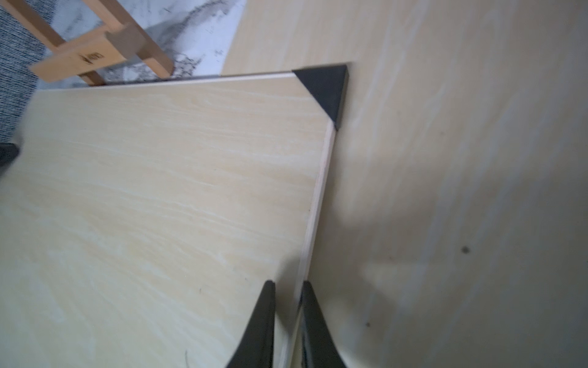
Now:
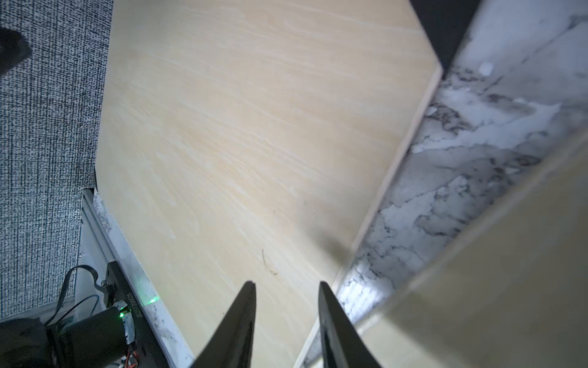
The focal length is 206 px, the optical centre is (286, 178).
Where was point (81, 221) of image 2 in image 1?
out of view
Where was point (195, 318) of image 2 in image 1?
out of view
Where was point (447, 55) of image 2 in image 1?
moved
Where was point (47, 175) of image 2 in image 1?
out of view
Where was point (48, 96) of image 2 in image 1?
out of view
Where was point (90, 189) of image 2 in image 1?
out of view
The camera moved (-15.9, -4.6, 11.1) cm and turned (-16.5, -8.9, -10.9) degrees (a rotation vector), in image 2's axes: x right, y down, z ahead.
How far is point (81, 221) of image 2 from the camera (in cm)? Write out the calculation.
Match in image 1: out of view, so can't triangulate
Depth by eye ≈ 49.4 cm
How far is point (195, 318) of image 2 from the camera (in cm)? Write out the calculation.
Match in image 1: out of view, so can't triangulate
Depth by eye ≈ 21.5 cm
